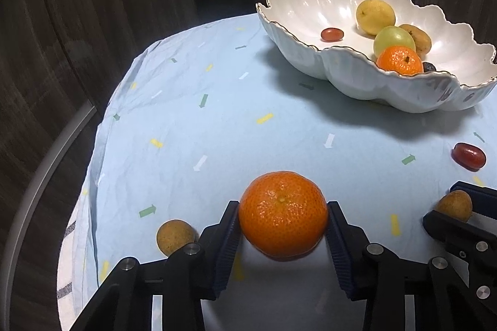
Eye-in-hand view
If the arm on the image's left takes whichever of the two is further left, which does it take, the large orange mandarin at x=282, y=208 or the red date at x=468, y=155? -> The large orange mandarin.
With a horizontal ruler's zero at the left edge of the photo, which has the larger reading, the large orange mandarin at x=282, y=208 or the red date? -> The red date.
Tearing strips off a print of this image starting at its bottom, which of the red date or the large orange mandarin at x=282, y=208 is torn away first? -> The large orange mandarin.
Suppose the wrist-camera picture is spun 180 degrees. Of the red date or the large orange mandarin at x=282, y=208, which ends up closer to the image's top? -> The large orange mandarin.
